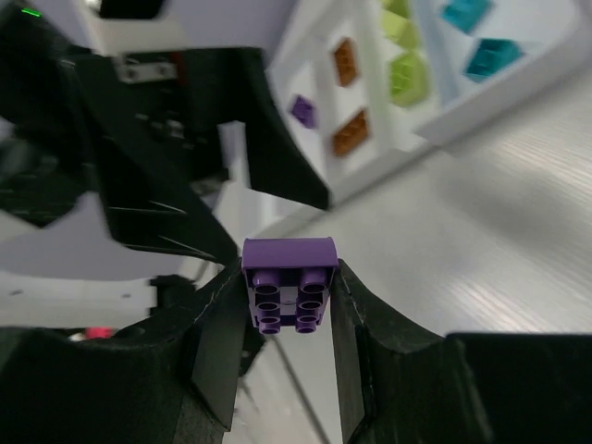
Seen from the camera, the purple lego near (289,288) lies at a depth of 134 mm.
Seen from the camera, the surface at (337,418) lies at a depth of 391 mm.
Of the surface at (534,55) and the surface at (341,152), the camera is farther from the surface at (341,152).
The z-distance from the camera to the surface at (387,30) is 383 mm.
